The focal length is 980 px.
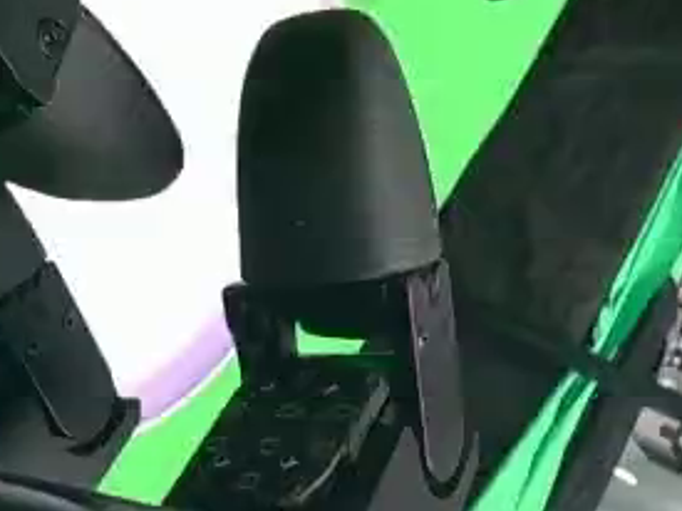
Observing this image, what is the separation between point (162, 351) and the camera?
37.7 cm

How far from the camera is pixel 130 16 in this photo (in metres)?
0.291

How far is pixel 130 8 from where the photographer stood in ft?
0.951

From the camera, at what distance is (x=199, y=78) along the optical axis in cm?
33.4

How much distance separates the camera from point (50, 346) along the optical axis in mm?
130
